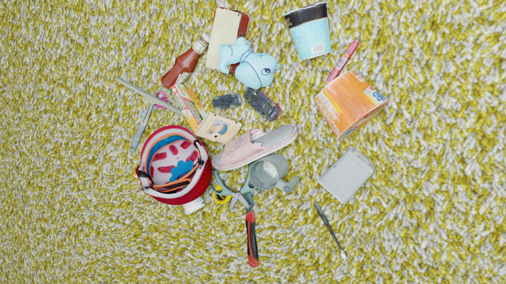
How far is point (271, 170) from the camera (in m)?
0.949
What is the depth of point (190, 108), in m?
1.058
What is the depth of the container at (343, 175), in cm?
92.2
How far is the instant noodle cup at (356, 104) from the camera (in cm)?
86.5
